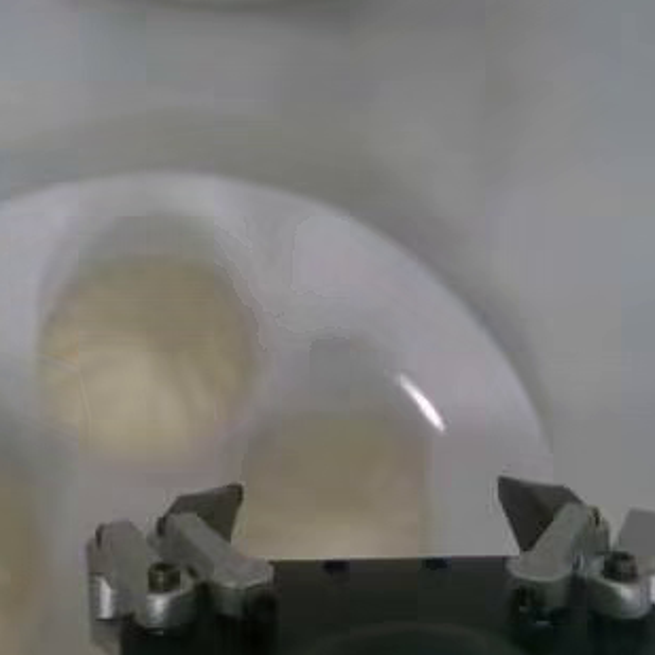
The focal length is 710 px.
The real-world width of the cream-white steamed baozi seen at x=149, y=335 is close to 0.08 meters.
The distance between the lens and the cream-white steamed baozi seen at x=149, y=335 is 0.29 meters.
